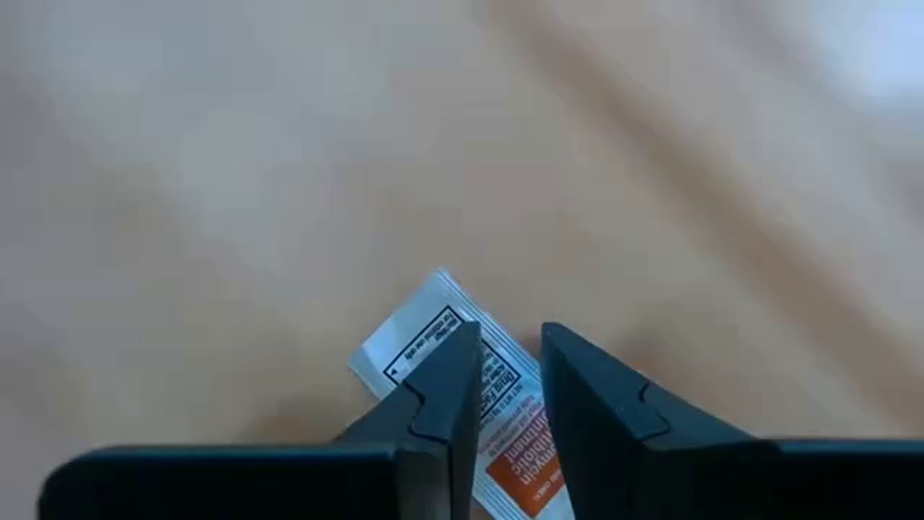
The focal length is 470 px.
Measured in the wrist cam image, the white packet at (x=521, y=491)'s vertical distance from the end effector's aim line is 0.015 metres down.
